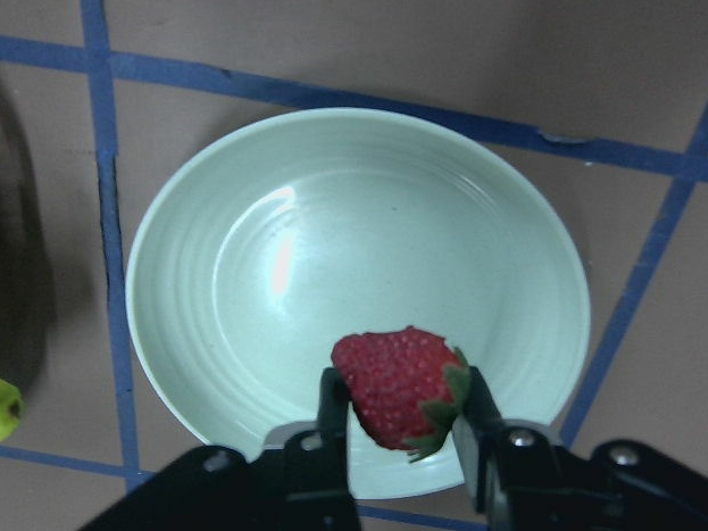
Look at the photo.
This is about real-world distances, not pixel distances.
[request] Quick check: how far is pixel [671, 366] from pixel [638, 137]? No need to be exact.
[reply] 120 mm
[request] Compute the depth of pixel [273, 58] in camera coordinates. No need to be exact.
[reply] 201 mm
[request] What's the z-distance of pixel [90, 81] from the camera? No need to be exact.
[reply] 211 mm
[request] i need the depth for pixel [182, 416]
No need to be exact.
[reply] 255 mm
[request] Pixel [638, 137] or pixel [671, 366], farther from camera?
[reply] pixel [671, 366]
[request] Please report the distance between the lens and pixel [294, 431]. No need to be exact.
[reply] 114 mm
